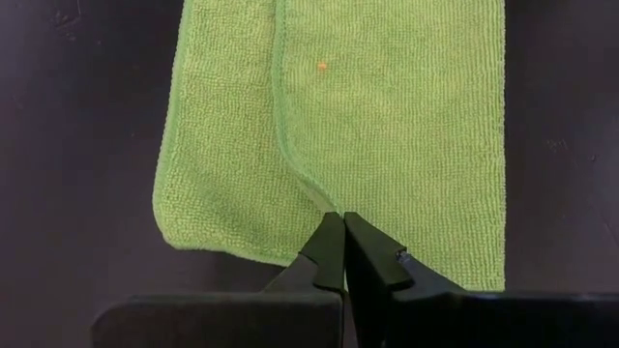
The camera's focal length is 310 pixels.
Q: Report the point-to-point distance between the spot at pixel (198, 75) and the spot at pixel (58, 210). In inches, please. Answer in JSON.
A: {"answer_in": 4.2}
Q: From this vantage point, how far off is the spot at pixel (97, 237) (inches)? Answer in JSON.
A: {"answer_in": 6.6}
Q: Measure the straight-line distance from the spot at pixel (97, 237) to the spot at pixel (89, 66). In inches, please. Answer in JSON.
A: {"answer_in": 3.8}
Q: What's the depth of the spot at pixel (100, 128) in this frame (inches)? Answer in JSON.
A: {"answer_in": 6.8}
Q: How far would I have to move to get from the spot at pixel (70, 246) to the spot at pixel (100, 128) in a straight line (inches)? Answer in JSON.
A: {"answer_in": 2.6}
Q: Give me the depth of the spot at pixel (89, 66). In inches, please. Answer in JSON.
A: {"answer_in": 7.0}
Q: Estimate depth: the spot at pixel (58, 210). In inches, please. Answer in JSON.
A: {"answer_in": 6.6}
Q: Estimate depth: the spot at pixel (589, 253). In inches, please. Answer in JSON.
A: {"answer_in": 6.1}
